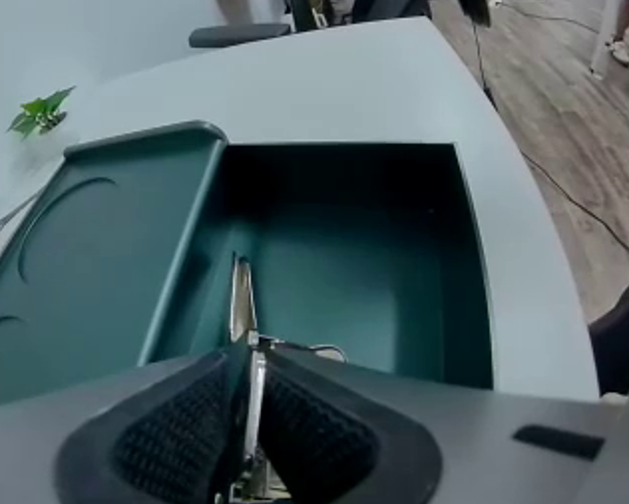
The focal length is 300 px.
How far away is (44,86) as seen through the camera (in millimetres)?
316

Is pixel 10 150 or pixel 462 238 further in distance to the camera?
pixel 10 150

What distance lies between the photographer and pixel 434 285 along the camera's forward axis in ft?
0.570

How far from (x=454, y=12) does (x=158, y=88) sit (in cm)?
246.1

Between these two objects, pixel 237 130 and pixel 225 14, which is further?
pixel 225 14

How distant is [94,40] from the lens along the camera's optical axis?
400 millimetres

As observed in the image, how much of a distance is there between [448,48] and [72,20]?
641 millimetres

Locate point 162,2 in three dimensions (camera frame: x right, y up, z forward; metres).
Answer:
(-0.400, 0.708, 0.594)

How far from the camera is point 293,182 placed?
7.17 inches

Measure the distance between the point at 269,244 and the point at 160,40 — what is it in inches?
31.54

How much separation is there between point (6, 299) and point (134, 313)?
97 millimetres

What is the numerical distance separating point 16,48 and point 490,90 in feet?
5.837

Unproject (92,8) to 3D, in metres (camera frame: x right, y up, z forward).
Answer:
(-0.431, 0.495, 0.374)

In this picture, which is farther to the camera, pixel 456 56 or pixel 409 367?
pixel 456 56

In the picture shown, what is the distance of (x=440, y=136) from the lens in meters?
0.233

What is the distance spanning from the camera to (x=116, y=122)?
336mm

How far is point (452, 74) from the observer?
0.275 metres

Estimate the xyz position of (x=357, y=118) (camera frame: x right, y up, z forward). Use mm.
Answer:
(42, 118, 258)

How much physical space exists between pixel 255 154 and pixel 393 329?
123 mm

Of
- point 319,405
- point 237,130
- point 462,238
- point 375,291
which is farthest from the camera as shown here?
point 237,130

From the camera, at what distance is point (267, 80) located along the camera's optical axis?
32.1cm

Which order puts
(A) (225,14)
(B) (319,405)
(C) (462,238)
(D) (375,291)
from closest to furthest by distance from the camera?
(B) (319,405)
(C) (462,238)
(D) (375,291)
(A) (225,14)

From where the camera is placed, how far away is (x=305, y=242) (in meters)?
0.193
